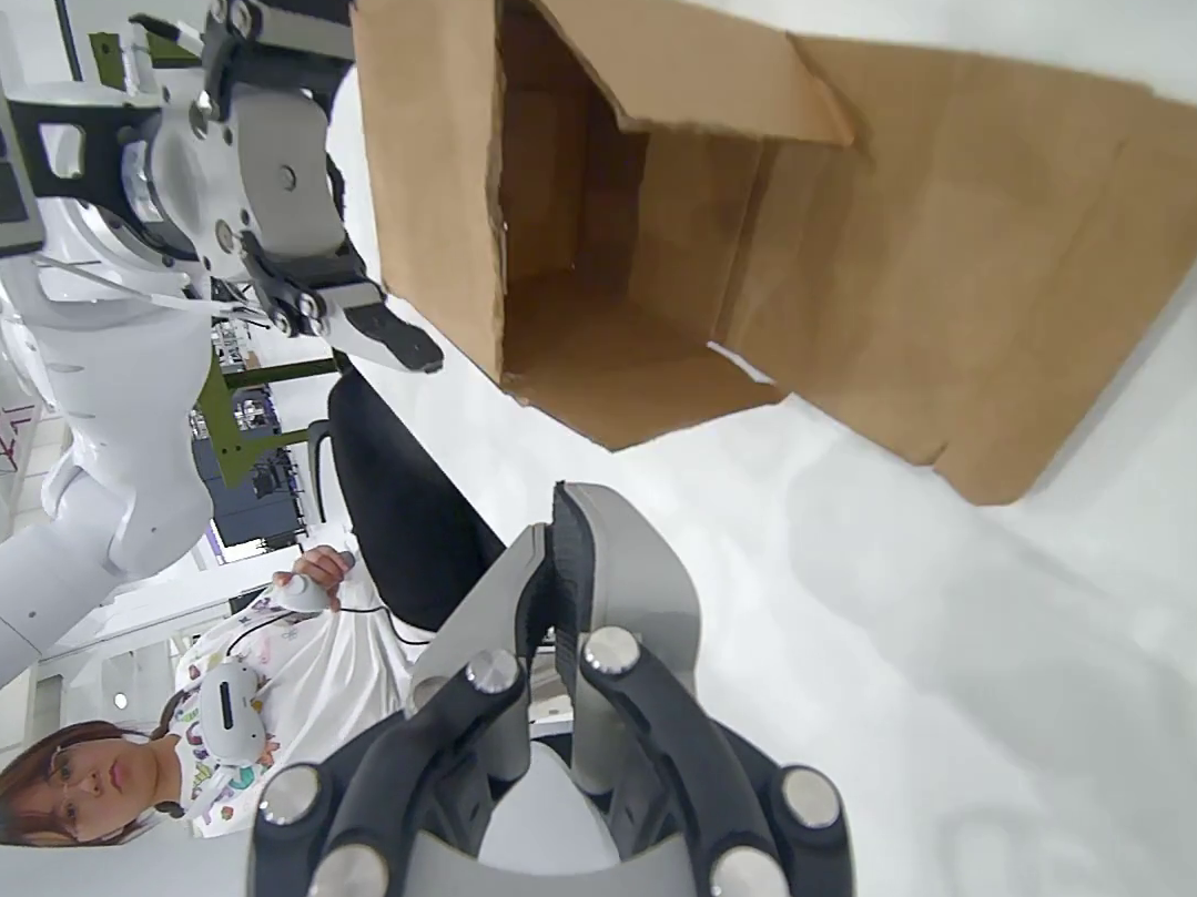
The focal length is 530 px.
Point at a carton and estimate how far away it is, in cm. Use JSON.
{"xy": [659, 213], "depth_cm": 17.4}
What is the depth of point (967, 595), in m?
0.13
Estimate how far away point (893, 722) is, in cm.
16.1
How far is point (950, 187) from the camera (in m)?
0.11
